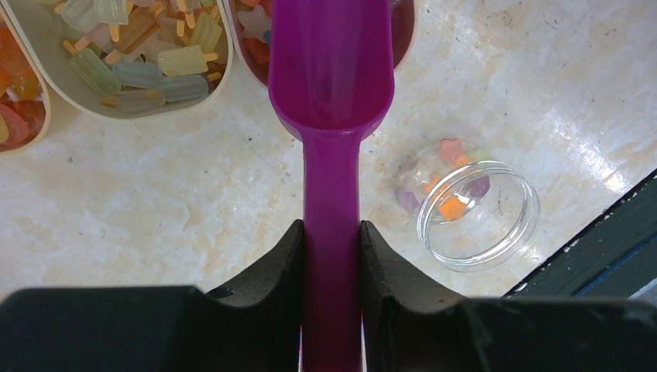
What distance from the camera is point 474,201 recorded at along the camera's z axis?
291 millimetres

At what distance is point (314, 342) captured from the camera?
4.57 inches

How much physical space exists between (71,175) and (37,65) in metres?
0.099

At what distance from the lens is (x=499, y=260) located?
1.076 ft

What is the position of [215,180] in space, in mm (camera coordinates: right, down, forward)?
(-91, -5, 258)

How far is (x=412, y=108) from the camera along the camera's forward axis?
0.250m

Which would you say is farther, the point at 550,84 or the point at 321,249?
the point at 550,84

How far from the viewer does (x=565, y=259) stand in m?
0.335

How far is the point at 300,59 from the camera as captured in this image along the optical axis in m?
0.124

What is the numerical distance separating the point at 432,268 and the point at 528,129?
0.150 meters

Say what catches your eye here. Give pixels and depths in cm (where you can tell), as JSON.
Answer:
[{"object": "purple scoop", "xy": [331, 93], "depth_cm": 12.4}, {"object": "clear round jar", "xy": [476, 213]}]

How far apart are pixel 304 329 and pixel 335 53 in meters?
0.101

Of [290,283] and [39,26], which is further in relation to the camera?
[39,26]

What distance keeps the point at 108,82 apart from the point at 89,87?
0.44 inches

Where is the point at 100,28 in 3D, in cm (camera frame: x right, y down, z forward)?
(-12.7, -8.6, 18.0)

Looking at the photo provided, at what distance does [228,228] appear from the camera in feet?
0.914

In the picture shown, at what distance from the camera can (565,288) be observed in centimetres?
35.4

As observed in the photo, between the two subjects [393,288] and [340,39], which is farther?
[340,39]
